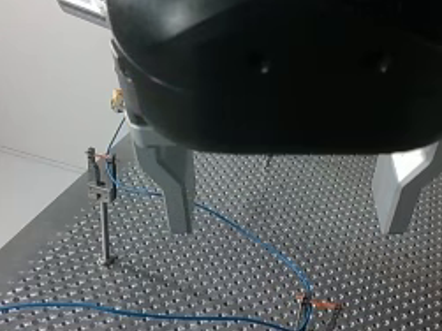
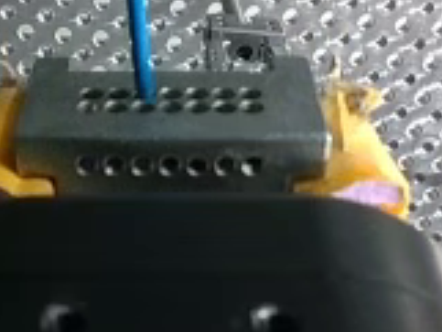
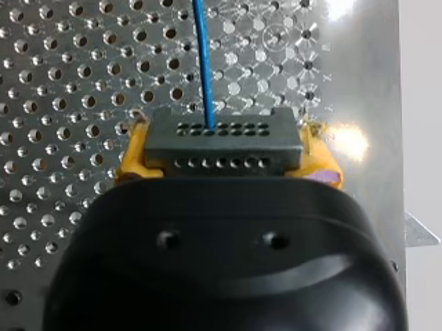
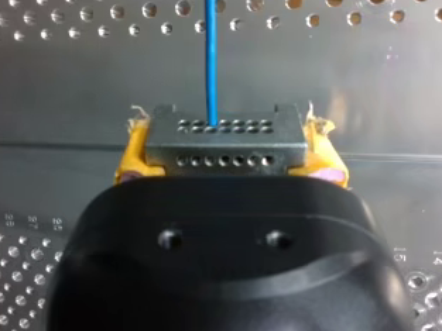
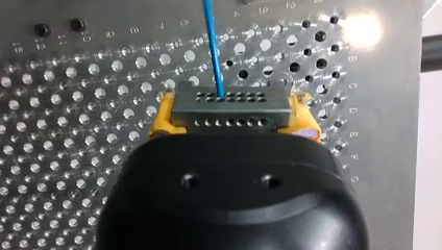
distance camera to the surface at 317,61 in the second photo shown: 0.46 m.
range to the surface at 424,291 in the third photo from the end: 0.33 m.
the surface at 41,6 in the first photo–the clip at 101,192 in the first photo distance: 1.28 m.
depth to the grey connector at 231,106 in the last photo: 0.12 m.
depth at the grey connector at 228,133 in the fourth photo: 0.13 m.
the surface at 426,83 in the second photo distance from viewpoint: 0.47 m.
